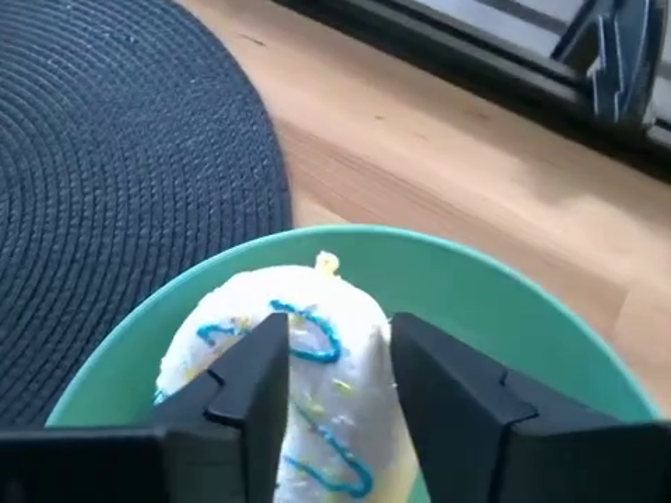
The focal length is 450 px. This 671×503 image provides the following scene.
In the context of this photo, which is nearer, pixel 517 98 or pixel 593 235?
pixel 593 235

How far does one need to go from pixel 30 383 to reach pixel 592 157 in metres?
0.263

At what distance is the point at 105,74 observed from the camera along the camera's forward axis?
22.8 cm

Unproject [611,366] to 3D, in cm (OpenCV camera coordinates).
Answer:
(9.3, 3.9, 15.9)

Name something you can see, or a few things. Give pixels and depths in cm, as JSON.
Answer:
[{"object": "white blue-squiggled donut", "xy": [318, 351], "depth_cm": 10.4}, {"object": "round teal plate", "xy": [506, 315], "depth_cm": 17.5}]

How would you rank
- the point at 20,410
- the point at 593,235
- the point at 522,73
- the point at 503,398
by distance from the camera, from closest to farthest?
the point at 503,398 → the point at 20,410 → the point at 593,235 → the point at 522,73

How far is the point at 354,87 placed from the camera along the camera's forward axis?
0.235 metres

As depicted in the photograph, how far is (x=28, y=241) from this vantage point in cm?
18.6

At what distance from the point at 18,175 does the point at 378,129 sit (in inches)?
6.72

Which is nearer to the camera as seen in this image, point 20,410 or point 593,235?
point 20,410

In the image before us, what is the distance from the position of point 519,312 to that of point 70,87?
23.6cm

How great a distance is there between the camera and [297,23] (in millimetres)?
254

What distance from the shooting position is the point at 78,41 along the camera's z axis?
0.237 m

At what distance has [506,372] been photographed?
75mm

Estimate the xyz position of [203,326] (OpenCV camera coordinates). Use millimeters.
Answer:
(-33, 19, 112)

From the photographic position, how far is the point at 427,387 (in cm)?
8.4

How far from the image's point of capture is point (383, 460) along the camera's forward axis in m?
0.106

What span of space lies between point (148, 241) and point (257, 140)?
7.0 cm
